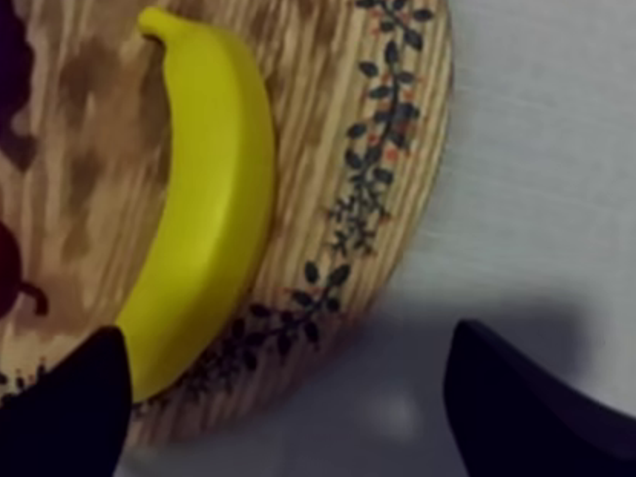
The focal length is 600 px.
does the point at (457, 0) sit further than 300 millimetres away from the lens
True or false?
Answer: false
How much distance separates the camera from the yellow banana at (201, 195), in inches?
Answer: 7.8 inches
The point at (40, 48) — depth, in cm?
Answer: 24.9 centimetres
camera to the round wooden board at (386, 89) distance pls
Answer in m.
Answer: 0.219 metres
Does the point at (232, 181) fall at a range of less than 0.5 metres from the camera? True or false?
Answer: true
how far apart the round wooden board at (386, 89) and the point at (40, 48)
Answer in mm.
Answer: 163 millimetres
